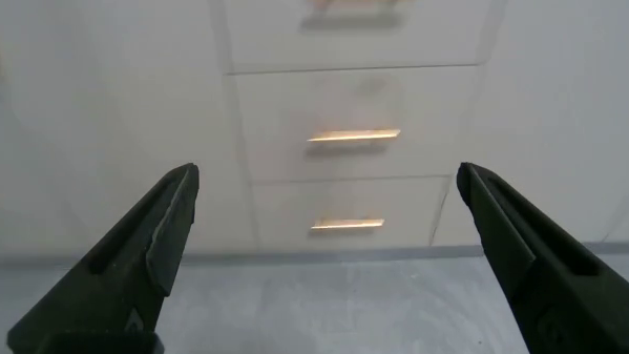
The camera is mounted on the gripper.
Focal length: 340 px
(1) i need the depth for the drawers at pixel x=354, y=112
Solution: It's about 62.8 cm away.
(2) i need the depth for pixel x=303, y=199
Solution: It's about 76.0 cm away.
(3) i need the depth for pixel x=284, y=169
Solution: It's about 70.1 cm away.
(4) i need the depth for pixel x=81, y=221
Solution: It's about 76.0 cm away.
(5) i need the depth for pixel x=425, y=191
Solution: It's about 76.6 cm away.
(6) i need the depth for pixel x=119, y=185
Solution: It's about 70.3 cm away.
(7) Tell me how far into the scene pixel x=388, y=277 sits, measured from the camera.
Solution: The camera is 84.4 cm from pixel x=388, y=277.
